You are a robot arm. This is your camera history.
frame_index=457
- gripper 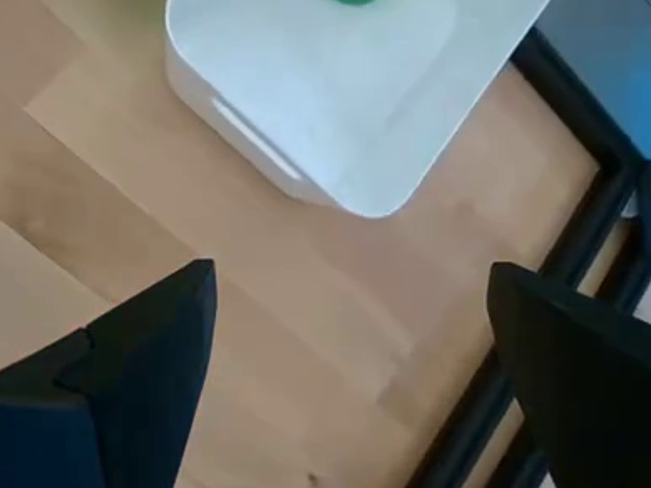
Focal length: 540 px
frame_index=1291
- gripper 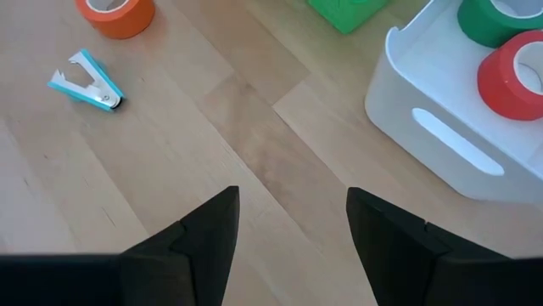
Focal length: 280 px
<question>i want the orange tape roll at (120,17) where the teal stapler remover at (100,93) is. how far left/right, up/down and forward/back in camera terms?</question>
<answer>13 millimetres to the left / 68 millimetres down / 6 millimetres back</answer>
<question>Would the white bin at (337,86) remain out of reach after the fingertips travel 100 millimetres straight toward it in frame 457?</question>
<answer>Yes</answer>
